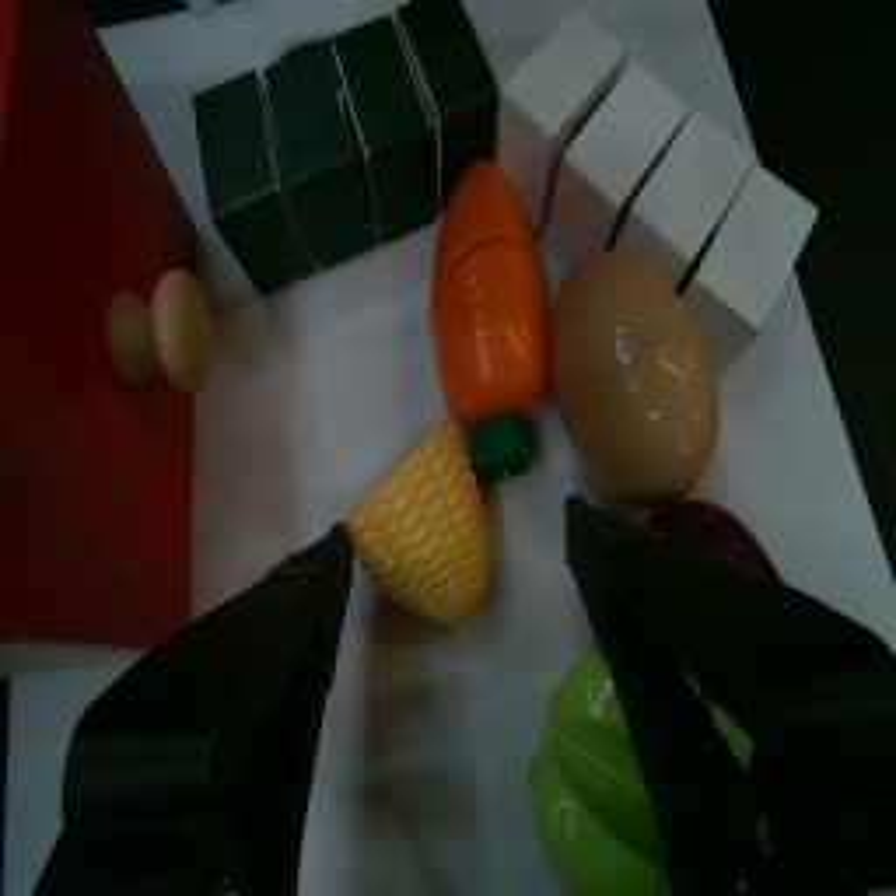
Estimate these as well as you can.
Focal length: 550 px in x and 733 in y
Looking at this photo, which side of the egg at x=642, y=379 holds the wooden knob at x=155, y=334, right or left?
Left
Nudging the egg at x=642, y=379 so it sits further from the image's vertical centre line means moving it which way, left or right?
Right
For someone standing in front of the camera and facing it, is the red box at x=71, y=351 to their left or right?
Right
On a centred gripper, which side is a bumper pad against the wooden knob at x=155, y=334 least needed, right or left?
Right
